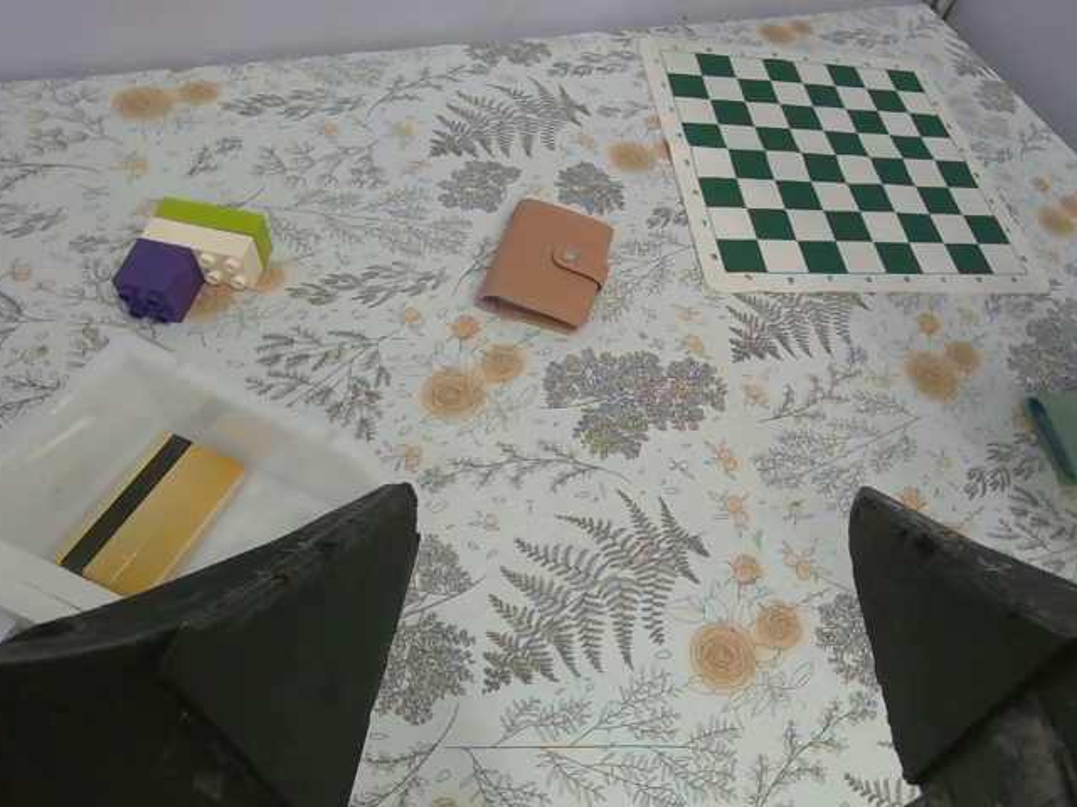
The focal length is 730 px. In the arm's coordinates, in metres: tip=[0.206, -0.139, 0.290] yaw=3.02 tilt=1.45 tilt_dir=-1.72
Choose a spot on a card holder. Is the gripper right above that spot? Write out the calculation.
Card holder: pixel (547, 273)
Where the gripper would land: (528, 727)
Gap right in the picture ~ -0.011 m, ignoring height (the point only appears right of the landing spot because of the viewpoint)
Gap up in the picture ~ 0.302 m
Picture right, in the arm's axes = (cos(yaw), sin(yaw)) = (cos(3.02), sin(3.02)) = (-0.993, 0.121)
Picture up, in the arm's axes = (-sin(yaw), cos(yaw)) = (-0.121, -0.993)
Move = gap right * picture right + gap up * picture up = -0.011 * (-0.993, 0.121) + 0.302 * (-0.121, -0.993) = (-0.026, -0.301) m
New position = tip + move = (0.206, -0.139) + (-0.026, -0.301) = (0.180, -0.440) m
Length of the move = sqrt((-0.026)**2 + (-0.301)**2) = 0.302 m
Lined up (within 0.02 m)? 0.302 >= 0.02, so no
